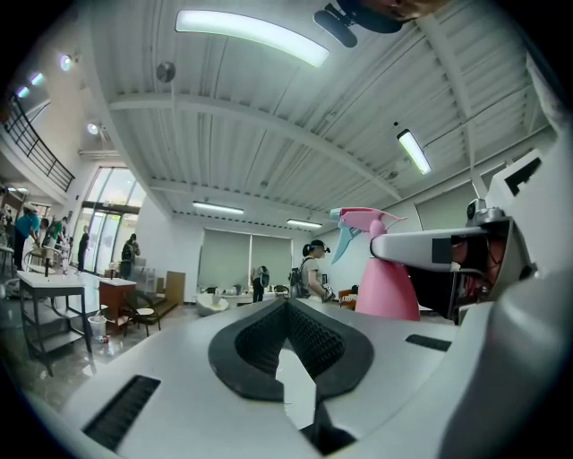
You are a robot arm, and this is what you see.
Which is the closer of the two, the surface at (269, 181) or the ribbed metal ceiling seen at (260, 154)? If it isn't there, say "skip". ribbed metal ceiling seen at (260, 154)
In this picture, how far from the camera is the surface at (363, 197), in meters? 3.15
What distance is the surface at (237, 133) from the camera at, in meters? 1.57
